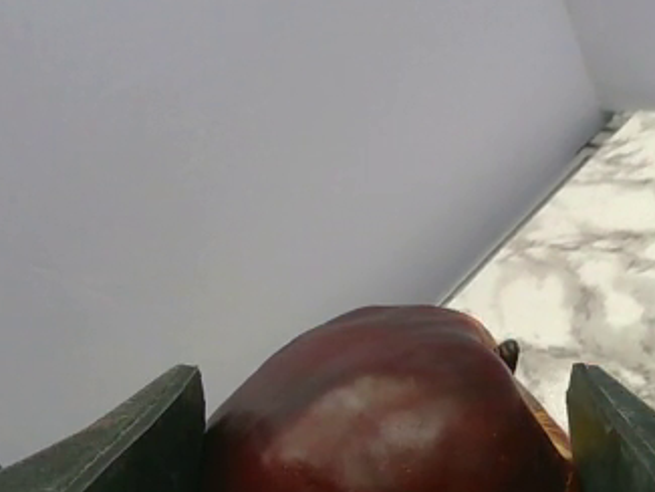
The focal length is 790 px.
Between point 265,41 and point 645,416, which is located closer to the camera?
point 645,416

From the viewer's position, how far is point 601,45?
0.822 meters

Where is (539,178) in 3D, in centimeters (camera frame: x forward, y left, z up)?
(84.6, -23.1, 7.4)

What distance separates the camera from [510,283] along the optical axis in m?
0.704

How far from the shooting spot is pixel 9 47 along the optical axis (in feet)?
1.846

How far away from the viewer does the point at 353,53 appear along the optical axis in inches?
27.57

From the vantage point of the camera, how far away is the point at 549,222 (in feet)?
2.453

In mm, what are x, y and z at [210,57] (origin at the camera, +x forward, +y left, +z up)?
(636, 88, 145)

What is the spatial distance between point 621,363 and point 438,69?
1.097 ft

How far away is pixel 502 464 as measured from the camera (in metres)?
0.114

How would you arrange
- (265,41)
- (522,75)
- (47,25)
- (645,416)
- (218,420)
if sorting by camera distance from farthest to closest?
(522,75)
(265,41)
(47,25)
(218,420)
(645,416)

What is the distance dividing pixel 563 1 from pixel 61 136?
52.6 centimetres

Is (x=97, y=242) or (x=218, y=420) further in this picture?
(x=97, y=242)

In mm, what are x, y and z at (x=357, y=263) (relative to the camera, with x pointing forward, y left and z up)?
(740, -30, -16)

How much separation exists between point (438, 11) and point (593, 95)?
240 mm

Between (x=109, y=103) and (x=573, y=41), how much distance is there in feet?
1.637

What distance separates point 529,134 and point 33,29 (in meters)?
0.488

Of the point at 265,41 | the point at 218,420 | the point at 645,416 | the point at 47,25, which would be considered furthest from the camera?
the point at 265,41

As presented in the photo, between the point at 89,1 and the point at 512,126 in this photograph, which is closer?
the point at 89,1

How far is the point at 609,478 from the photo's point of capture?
10.8cm

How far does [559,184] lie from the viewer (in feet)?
2.613

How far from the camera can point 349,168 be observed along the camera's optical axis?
719 mm

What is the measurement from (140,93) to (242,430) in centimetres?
52.2
